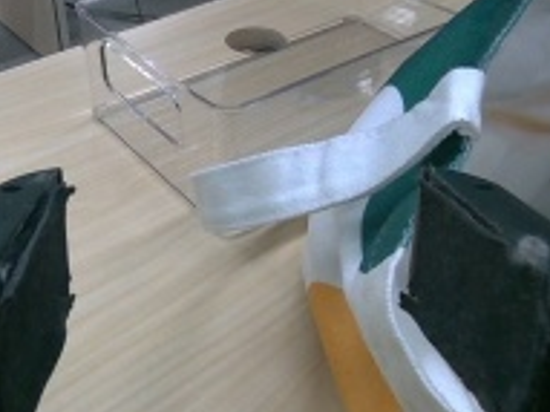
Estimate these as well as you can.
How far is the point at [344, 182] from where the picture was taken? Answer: Around 0.198 metres
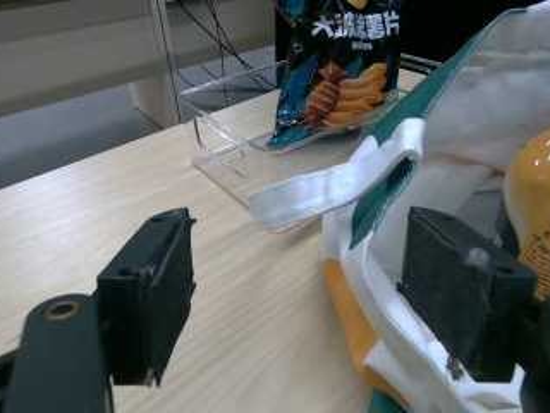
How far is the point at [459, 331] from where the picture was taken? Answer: Around 0.077 metres
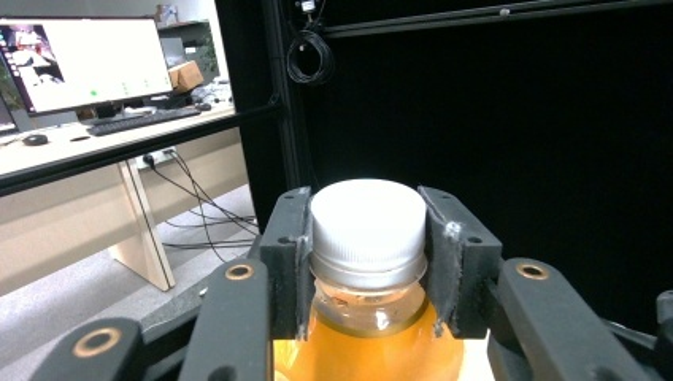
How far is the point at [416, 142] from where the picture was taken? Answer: Around 1.155 metres
